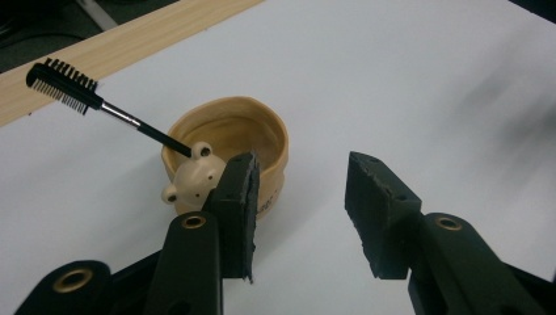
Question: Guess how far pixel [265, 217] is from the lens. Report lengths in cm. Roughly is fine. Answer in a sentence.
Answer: From where the picture was taken, pixel [265, 217] is about 24 cm away.

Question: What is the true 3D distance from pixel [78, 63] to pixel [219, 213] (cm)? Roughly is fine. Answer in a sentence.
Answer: The distance separating pixel [78, 63] and pixel [219, 213] is roughly 35 cm.

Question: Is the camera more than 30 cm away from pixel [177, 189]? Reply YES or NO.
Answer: NO.

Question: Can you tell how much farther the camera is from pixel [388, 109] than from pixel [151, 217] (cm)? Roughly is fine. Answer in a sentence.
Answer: The depth gap between pixel [151, 217] and the farther pixel [388, 109] is 8 cm.

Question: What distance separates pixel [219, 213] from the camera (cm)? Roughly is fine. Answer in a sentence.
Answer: The distance from the camera to pixel [219, 213] comes out to 8 cm.

